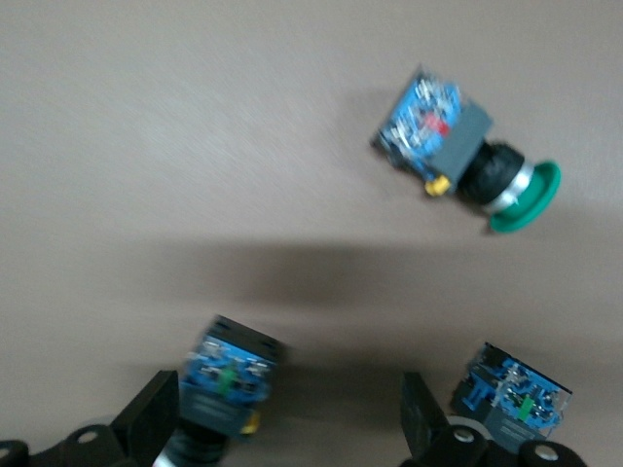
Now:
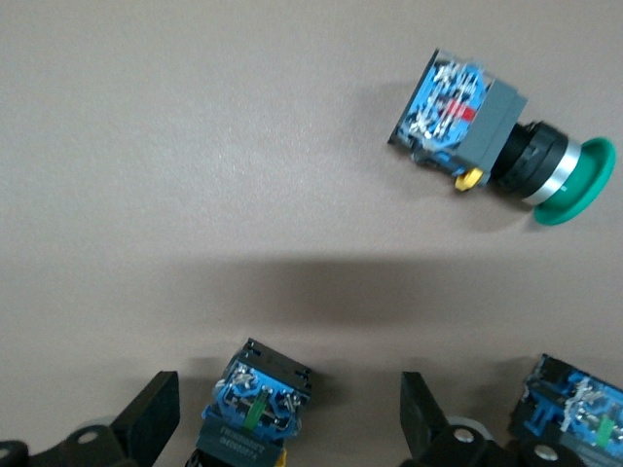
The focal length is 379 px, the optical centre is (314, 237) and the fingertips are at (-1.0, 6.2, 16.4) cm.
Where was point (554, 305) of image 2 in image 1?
[499, 300]
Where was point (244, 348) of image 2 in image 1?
[214, 324]
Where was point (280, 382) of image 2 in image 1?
[249, 352]
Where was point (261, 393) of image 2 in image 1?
[230, 362]
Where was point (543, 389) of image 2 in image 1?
[481, 372]
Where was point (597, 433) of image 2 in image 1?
[519, 409]
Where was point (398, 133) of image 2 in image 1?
[381, 138]
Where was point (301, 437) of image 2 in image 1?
[270, 401]
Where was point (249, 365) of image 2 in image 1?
[218, 338]
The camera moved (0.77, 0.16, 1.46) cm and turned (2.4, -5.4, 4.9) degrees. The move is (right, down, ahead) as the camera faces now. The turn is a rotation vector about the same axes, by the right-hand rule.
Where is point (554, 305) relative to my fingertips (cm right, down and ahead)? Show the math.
Same point in image 1: (499, 300)
Lens distortion: small
Without the rotation = (499, 300) rotated by (-2.4, 5.4, -4.9) degrees = (553, 302)
Shift in y = 302 - 305 = -3 px, too small to triangulate
Depth ≈ 17.2 cm
Right of the camera = (x - centre x) * depth / focal length = (554 - 314) * 17.2 / 379 = 10.9 cm
Down from the camera = (y - centre y) * depth / focal length = (305 - 237) * 17.2 / 379 = 3.1 cm
Offset = (right, down, depth) - fingertips = (10.9, 3.1, 17.2) - (-1.0, 6.2, 16.4) = (11.9, -3.1, 0.8) cm
Would closing now pinch that exact spot? no
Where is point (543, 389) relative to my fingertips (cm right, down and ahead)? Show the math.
Same point in image 1: (481, 372)
Lens distortion: small
Without the rotation = (481, 372) rotated by (-2.4, 5.4, -4.9) degrees = (541, 380)
Shift in y = 380 - 389 = -9 px, too small to triangulate
Depth ≈ 16.2 cm
Right of the camera ≈ 9.9 cm
Down from the camera ≈ 6.6 cm
Offset = (right, down, depth) - fingertips = (9.9, 6.6, 16.2) - (-1.0, 6.2, 16.4) = (10.9, 0.4, -0.2) cm
Would closing now pinch that exact spot? no
